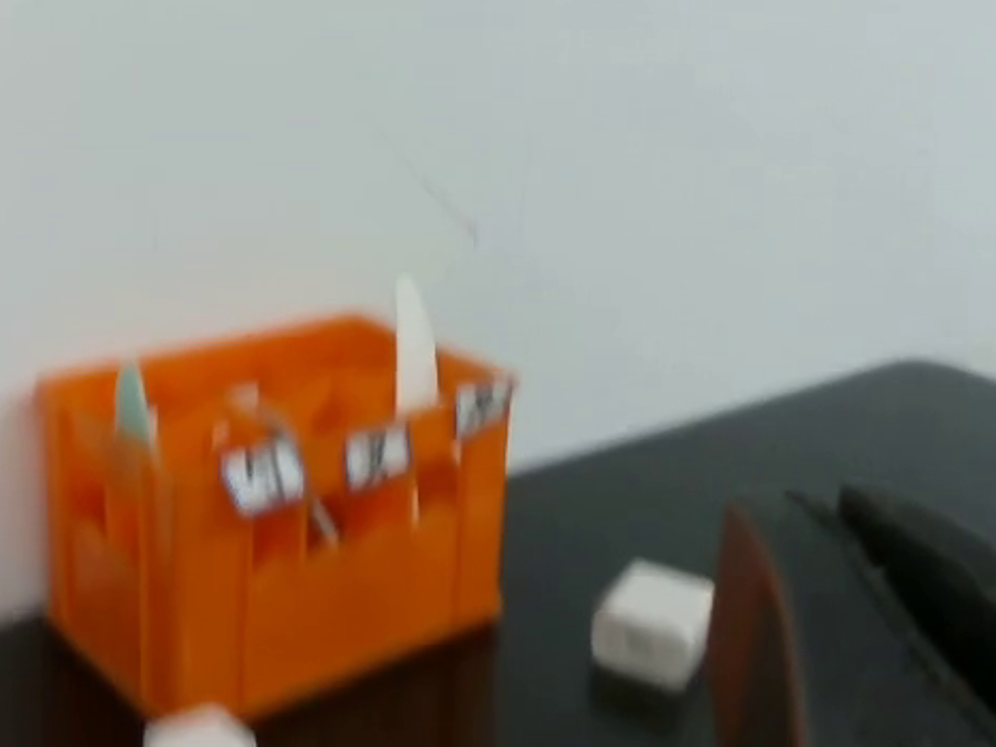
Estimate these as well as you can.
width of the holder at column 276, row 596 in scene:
8.6 inches.
